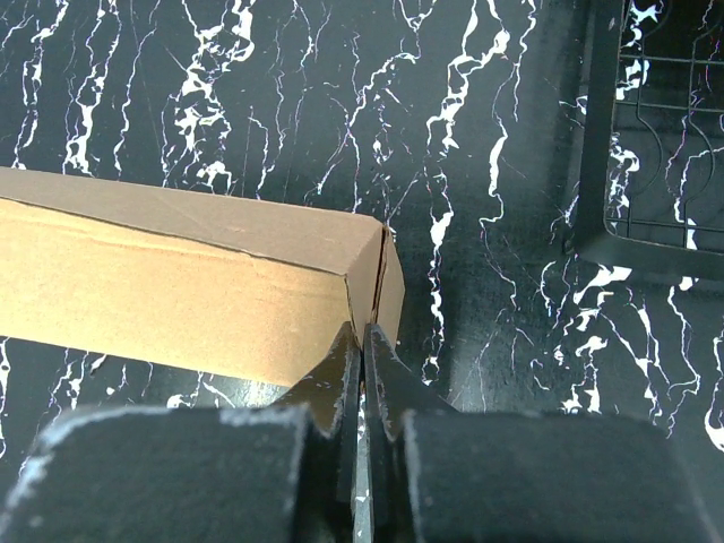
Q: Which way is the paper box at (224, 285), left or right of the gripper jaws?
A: It's left for the paper box at (224, 285).
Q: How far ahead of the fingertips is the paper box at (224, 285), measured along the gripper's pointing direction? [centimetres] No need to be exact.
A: 1 cm or so.
